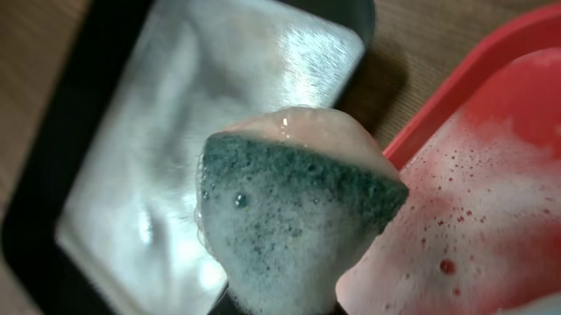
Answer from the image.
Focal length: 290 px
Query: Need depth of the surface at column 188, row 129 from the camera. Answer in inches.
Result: 7.9 inches, roughly.
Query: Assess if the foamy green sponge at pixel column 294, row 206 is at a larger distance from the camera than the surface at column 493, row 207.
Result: No.
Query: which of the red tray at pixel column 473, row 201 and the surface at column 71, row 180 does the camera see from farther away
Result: My answer is the surface at column 71, row 180.
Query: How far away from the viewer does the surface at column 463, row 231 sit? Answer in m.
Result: It's 0.138 meters away.
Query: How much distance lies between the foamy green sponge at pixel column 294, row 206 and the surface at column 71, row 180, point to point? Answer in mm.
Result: Close to 252 millimeters.
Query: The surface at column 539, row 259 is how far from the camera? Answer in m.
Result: Roughly 0.126 meters.
